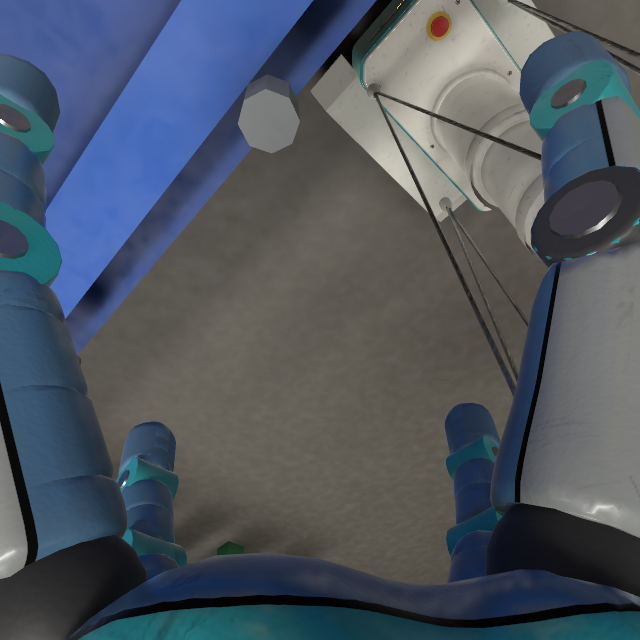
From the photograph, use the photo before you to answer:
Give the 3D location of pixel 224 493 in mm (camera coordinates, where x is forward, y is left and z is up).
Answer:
(2260, 450, -818)

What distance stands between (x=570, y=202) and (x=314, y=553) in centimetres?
293.9

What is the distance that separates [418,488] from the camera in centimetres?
233.1

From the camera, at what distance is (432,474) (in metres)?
2.263

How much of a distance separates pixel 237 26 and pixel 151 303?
1343 millimetres

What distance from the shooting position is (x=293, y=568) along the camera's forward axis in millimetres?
35

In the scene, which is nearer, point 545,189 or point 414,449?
point 545,189

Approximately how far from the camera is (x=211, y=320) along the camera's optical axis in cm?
160.9

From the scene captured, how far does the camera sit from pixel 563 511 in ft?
0.144

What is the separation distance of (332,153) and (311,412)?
1048 millimetres

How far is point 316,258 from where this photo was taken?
148.2 centimetres

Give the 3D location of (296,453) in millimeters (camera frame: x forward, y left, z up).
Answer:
(2098, 103, -584)

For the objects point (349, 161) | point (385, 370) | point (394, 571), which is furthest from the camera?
point (394, 571)

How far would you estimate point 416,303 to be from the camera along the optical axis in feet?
5.299

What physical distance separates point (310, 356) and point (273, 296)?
298 millimetres

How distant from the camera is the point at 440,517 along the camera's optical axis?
251.8 centimetres

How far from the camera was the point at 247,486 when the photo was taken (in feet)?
7.332

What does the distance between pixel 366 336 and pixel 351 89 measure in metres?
0.856

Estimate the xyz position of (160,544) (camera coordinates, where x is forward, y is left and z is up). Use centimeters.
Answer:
(11.4, 3.8, -5.4)

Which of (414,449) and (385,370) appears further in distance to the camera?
(414,449)

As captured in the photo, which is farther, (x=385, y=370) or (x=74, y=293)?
(x=385, y=370)

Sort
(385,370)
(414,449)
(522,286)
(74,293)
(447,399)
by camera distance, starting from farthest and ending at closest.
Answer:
1. (414,449)
2. (447,399)
3. (385,370)
4. (522,286)
5. (74,293)

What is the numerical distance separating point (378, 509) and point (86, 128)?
7.782 ft
